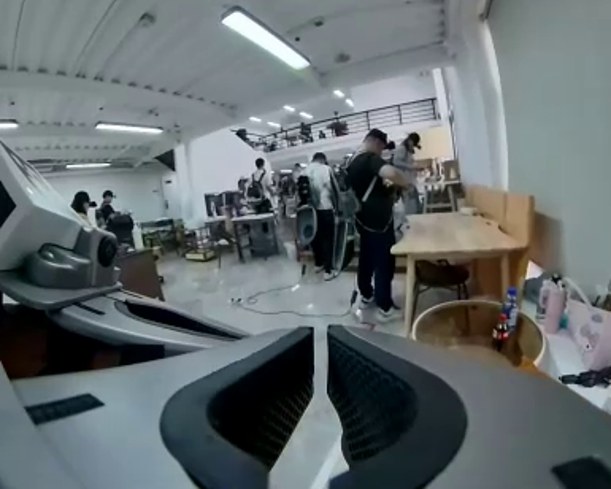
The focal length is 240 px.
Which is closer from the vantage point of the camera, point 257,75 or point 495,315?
point 495,315

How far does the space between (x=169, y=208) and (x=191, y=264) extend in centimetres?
172.4

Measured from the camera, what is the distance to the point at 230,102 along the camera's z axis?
131.80 inches

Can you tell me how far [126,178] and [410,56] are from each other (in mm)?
5821

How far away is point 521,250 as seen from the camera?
3.371ft

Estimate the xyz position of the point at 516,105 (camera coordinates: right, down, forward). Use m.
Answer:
(1.479, -0.937, 1.131)

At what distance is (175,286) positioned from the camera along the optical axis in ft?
10.670

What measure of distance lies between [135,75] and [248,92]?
158.5 cm

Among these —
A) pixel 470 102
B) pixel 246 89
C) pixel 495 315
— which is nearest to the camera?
pixel 495 315

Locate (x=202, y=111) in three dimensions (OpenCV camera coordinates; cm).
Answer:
(-174.7, -212.7, 343.8)

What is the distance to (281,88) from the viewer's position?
10.179ft

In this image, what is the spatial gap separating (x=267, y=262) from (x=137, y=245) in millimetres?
1894

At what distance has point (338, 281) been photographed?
2.744 meters

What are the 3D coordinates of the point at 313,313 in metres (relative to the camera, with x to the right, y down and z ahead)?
(0.068, 0.641, 2.206)

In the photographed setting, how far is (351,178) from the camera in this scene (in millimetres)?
1700

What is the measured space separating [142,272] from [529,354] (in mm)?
3028

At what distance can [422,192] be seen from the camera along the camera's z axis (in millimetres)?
2991

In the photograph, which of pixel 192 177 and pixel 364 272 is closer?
pixel 364 272

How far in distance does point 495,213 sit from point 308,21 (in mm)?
2386

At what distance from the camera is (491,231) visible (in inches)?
53.51

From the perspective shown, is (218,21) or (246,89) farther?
(246,89)

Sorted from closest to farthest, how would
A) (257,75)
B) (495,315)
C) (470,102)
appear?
(495,315), (470,102), (257,75)

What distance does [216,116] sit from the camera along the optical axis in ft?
12.259
